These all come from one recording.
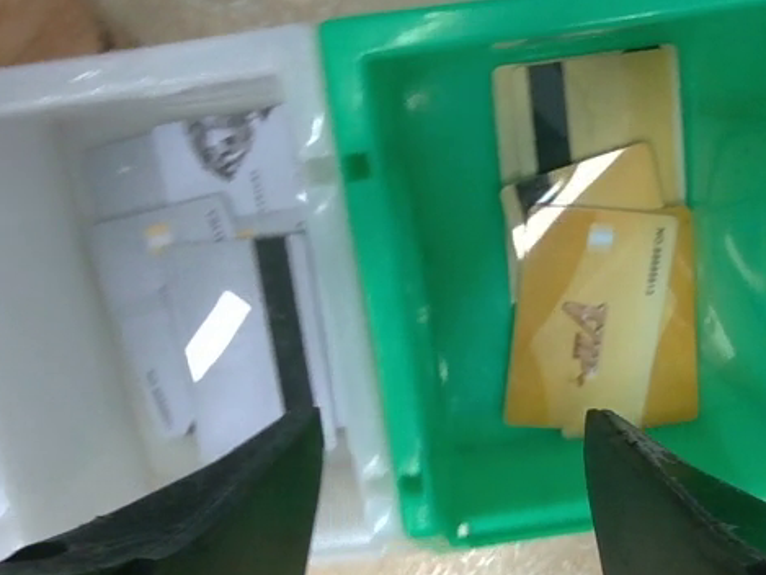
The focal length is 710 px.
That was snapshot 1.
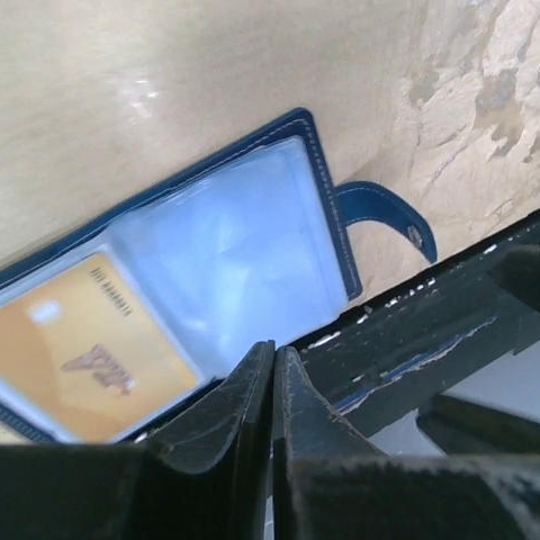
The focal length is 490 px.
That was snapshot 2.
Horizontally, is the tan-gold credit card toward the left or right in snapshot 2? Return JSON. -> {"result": "left"}
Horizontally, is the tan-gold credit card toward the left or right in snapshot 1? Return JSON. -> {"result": "right"}
